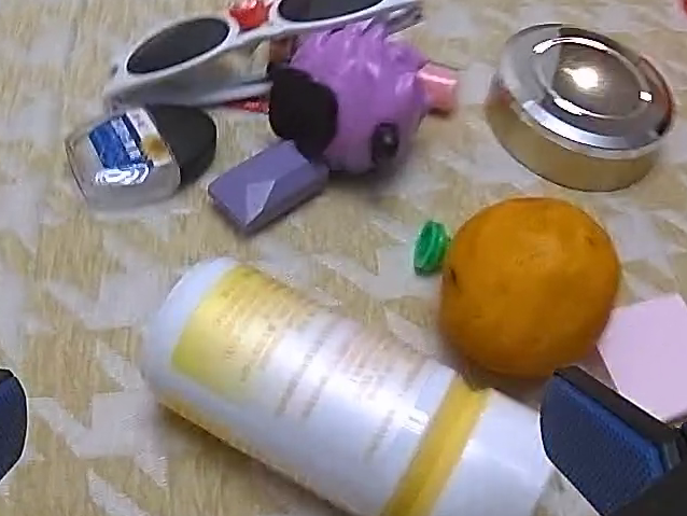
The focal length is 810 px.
Question: which is bigger, the small purple block at column 268, row 189 or the white bottle, in real life?
Answer: the white bottle

Question: Which way along the image's horizontal axis does the pink notepad need to go to meet the purple toy? Reply with left or right.
Answer: left

Question: Which side of the white bottle is the round silver tin at column 580, row 119 on in the image, left or right?
Answer: right

Question: Which vertical direction in the image is the pink notepad from the round silver tin at column 580, row 119? Answer up or down.
Answer: down

